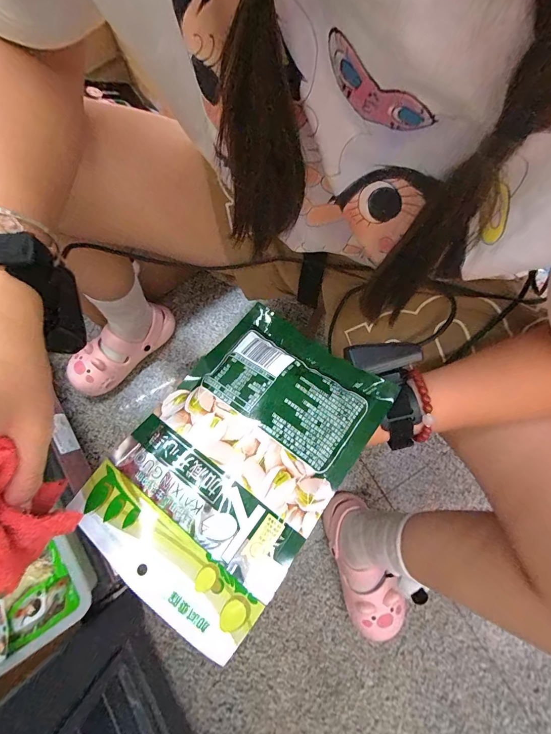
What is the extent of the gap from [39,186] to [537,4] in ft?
1.027

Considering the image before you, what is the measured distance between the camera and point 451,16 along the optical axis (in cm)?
12.3

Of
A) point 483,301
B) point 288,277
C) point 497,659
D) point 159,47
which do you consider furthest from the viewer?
point 497,659

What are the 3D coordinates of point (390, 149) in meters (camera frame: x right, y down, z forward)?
(0.071, -0.135, 0.215)

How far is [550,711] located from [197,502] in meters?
0.824

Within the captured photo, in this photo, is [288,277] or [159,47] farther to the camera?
[288,277]

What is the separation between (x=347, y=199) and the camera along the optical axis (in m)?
0.253

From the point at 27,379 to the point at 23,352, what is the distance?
0.055 ft

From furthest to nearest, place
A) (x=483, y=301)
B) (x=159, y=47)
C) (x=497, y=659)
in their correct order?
(x=497, y=659), (x=483, y=301), (x=159, y=47)

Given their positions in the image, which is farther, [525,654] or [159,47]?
[525,654]

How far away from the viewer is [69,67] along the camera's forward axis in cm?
27.9

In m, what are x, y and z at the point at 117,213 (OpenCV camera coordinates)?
(-0.167, -0.162, 0.368)

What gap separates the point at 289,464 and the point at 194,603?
0.114m

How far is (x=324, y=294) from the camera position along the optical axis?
46.0 centimetres

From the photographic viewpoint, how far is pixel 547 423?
1.026 feet

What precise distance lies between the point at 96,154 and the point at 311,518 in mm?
380

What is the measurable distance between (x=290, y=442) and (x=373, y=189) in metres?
0.196

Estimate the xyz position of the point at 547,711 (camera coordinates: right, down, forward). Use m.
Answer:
(0.483, 0.612, 0.609)

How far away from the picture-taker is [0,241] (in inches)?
8.68

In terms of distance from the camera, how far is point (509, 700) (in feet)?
2.009

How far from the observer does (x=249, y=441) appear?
28.0 cm

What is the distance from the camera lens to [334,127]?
8.57 inches

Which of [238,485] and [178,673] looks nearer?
[238,485]
